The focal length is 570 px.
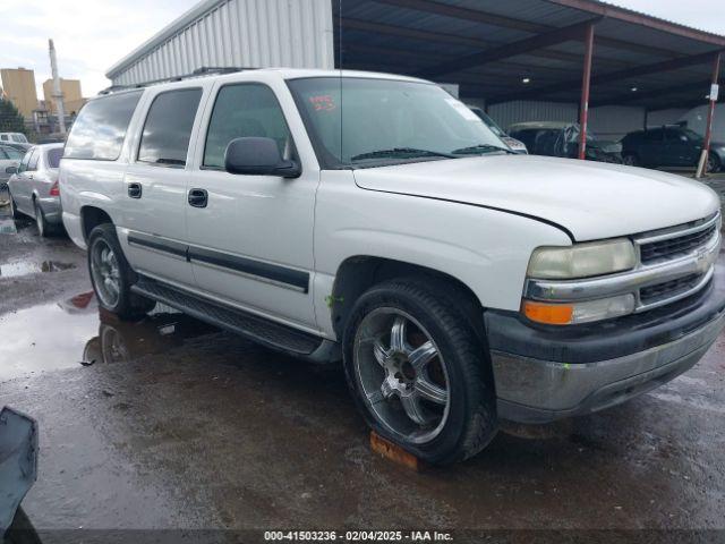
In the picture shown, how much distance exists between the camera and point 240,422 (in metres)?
3.26

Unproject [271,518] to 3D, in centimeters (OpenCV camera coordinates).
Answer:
(-38, 103, 241)

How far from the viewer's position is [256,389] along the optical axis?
369cm

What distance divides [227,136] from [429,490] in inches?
95.1

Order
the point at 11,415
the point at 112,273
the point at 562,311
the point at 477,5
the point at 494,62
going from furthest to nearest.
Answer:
the point at 494,62 > the point at 477,5 > the point at 112,273 > the point at 11,415 > the point at 562,311

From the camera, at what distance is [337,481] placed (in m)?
2.66

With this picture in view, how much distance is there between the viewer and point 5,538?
7.61 feet

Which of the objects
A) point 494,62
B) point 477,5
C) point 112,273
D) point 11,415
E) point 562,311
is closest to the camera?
point 562,311

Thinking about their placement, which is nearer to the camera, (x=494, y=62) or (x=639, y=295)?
(x=639, y=295)

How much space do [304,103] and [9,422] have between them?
7.06 ft

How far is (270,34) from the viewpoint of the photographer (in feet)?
30.4

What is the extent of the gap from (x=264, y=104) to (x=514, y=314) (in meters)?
2.02

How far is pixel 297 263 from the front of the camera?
3.12m

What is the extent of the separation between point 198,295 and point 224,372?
0.57 m

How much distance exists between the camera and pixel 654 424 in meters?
3.13

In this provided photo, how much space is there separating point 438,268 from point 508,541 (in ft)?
3.64

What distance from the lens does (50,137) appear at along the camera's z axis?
2905cm

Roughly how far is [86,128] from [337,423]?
384 cm

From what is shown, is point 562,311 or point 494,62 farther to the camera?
point 494,62

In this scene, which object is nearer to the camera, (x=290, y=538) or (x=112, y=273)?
(x=290, y=538)

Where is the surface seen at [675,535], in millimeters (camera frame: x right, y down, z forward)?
(1236, 1039, 2268)

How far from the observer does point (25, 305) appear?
228 inches

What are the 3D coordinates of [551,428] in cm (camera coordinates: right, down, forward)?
(102, 85, 312)
